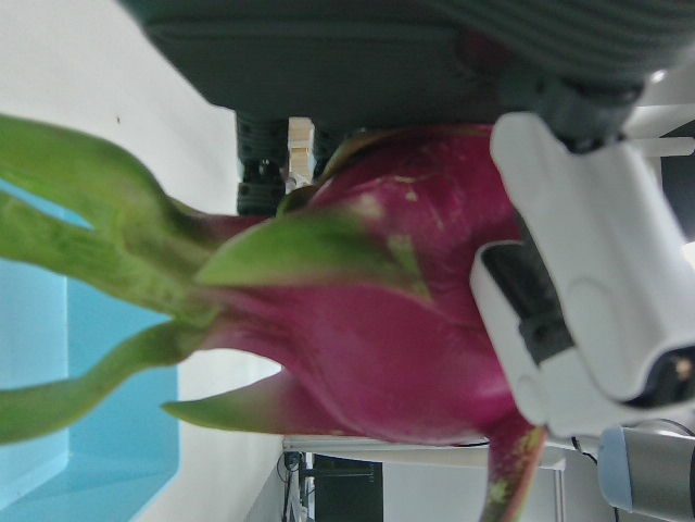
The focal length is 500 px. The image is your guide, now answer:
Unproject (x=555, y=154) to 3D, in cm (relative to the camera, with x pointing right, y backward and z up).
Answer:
(3.1, -7.4, 1.5)

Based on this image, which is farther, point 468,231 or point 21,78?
point 21,78

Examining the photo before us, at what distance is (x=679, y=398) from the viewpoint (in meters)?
0.071

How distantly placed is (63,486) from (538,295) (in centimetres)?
48.4

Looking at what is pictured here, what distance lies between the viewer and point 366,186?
0.111 m

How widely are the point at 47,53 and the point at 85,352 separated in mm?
272

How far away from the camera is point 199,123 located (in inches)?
33.85

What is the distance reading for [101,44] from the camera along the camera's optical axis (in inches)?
21.43

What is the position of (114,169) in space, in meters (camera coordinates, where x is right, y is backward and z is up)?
(-0.060, -0.127, 0.023)

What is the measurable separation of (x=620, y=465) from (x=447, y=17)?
2.644 feet

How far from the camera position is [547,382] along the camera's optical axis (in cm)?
8.5

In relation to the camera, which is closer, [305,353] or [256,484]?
[305,353]

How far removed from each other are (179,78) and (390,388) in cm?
77.4

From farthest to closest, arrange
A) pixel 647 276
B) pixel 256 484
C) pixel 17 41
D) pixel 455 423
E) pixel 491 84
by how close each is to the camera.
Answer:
pixel 256 484 → pixel 17 41 → pixel 455 423 → pixel 491 84 → pixel 647 276

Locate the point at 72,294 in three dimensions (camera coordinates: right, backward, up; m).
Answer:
(-0.254, -0.460, -0.032)

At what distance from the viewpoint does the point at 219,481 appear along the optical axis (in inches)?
35.68

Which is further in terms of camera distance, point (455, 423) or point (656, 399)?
point (455, 423)

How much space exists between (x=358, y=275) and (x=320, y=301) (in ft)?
0.041

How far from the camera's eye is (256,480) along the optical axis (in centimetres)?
117.7

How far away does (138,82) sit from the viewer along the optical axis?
0.632m

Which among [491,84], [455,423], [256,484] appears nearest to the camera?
[491,84]

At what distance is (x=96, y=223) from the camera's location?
0.130 metres

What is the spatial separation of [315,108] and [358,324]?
0.160ft
